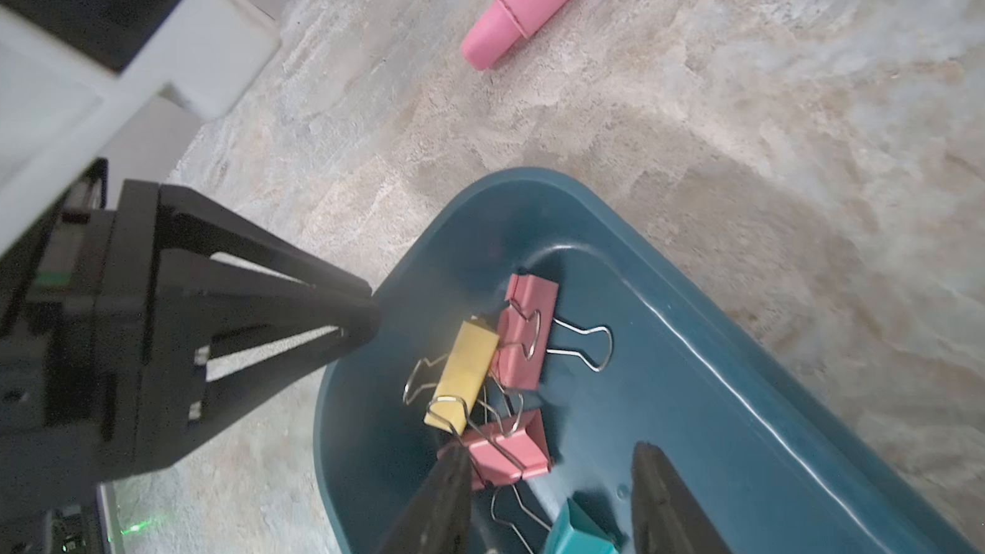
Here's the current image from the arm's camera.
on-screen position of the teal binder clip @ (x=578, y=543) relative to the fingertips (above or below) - Below
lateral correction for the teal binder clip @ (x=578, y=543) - Right
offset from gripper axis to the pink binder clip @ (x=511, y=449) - Left by 1.9 centimetres and down by 8.9 centimetres
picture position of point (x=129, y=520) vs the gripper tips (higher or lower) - Lower
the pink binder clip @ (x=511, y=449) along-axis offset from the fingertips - 7.0 centimetres
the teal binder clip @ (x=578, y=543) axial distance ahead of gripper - 3.7 centimetres
